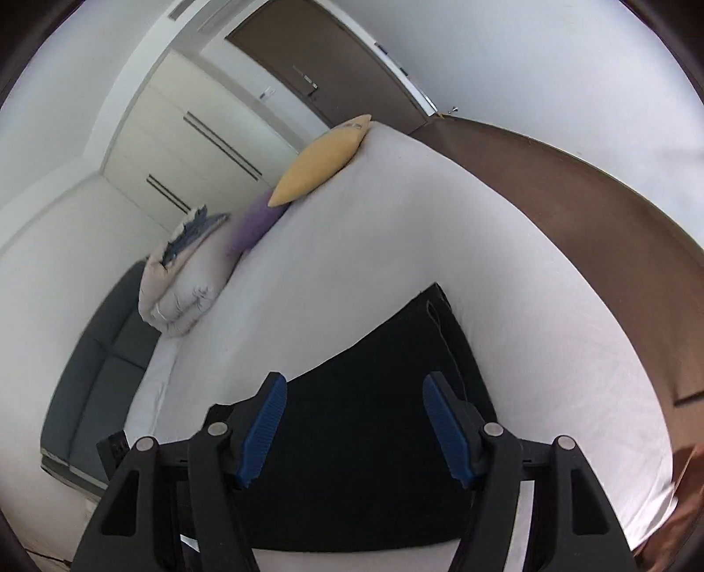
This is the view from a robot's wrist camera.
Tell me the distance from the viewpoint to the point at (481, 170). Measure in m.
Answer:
1.468 m
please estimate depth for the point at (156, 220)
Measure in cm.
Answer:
253.0 cm
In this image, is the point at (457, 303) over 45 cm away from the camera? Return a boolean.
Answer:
false
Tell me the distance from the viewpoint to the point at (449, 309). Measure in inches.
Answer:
9.6 in
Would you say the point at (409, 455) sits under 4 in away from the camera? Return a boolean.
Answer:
false
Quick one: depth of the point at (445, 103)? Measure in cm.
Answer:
206.7 cm
